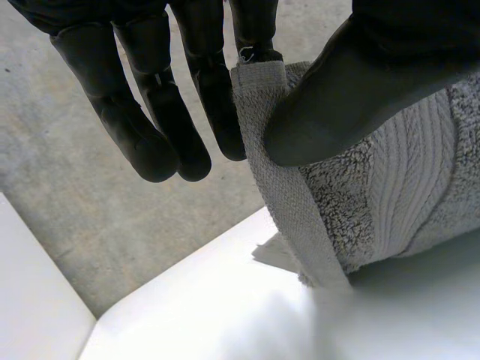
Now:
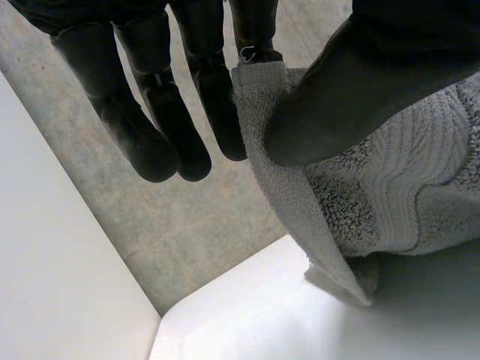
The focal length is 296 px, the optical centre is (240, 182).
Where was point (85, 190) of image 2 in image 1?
[7, 184]
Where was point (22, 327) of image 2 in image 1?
out of view
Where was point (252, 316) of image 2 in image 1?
[186, 311]
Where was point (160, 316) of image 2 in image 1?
[96, 319]
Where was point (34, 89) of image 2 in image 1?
out of view
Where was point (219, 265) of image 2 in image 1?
[161, 262]
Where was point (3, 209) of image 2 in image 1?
out of view
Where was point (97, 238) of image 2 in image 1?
[20, 236]
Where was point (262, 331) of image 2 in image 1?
[192, 326]
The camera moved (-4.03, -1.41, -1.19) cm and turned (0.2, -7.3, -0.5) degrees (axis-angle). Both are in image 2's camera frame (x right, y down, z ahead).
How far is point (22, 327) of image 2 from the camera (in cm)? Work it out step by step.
Match in image 1: out of view, so can't triangulate
Depth ≈ 30.5 cm
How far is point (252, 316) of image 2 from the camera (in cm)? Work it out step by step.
Match in image 1: (186, 311)
Lens distortion: small
Without the rotation = (186, 311) rotated by (-0.2, 7.3, 0.5) degrees = (223, 310)
Disparity in x = 223 - 252 = -29 px
Pixels from centre = 223 - 240 = -17 px
Depth = (focal length * move right - pixels from centre * move ahead) / disparity = (296 * (-4.03) - (-17) * (-1.19)) / (-29) = (-1192.88 - 20.23) / (-29) = -1213.11 / (-29) = 41.8 cm
